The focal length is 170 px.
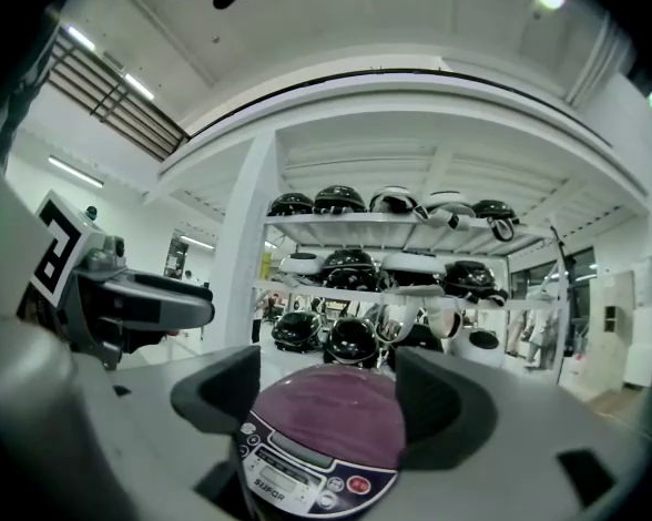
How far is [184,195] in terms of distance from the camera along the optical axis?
2.42m

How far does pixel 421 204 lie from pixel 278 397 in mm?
1041

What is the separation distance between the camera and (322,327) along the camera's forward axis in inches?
49.18

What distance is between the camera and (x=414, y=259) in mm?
712

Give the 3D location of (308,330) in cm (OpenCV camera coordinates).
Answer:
(-11.8, 47.8, 108.1)

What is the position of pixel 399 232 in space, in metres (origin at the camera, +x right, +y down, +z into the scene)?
(0.468, -0.181, 1.005)

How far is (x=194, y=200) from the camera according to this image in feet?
8.63

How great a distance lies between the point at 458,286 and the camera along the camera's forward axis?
2.249 ft

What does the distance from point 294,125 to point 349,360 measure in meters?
1.64

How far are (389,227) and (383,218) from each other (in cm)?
14.8

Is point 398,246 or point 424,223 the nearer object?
point 424,223

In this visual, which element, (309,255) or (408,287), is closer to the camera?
(408,287)

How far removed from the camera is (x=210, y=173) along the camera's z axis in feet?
5.50

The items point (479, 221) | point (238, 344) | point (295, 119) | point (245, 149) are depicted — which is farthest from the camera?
point (245, 149)

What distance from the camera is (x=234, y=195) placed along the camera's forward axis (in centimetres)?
106.6

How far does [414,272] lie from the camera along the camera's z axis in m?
0.73

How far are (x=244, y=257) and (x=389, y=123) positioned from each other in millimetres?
1367

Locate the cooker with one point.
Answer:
(325, 438)
